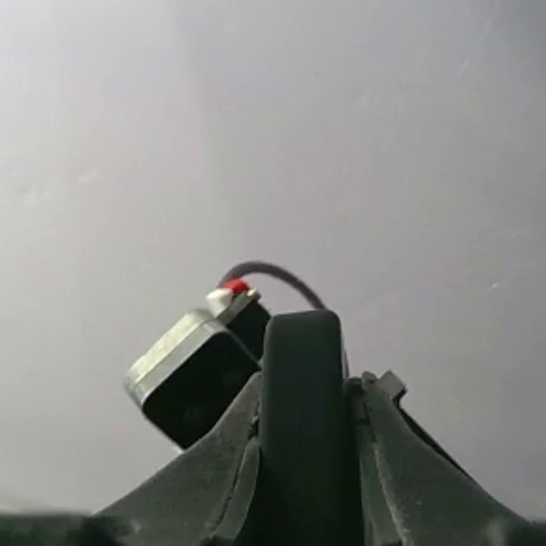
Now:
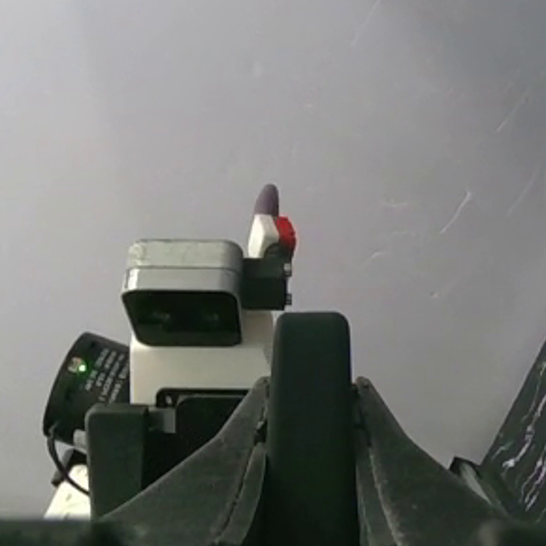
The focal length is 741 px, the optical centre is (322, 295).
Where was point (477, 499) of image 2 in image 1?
on the gripper
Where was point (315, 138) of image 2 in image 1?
[425, 167]
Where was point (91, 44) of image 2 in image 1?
[200, 85]
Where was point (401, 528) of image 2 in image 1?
on the gripper
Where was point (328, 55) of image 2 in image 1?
[437, 81]
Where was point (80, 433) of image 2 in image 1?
hidden
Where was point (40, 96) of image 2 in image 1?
[153, 139]
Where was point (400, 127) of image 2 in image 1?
[515, 151]
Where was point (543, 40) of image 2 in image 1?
out of view
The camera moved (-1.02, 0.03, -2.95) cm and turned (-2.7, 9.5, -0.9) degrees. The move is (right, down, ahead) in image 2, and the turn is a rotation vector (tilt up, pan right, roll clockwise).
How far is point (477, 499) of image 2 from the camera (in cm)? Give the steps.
Same point in image 1: it moves with the camera, so can't triangulate
Depth ≈ 8.7 cm
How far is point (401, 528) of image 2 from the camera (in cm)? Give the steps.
Same point in image 1: it moves with the camera, so can't triangulate
Depth ≈ 7.5 cm
